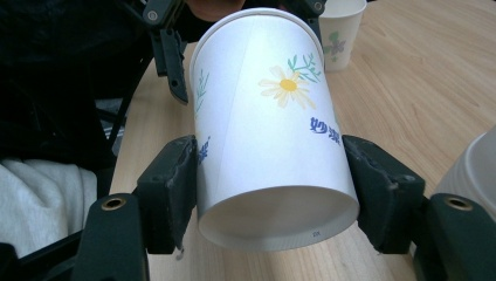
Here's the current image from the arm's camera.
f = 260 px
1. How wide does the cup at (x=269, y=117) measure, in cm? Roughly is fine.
5 centimeters
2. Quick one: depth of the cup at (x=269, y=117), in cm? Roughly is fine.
8 centimeters
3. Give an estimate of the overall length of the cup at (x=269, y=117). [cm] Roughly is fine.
9 centimeters
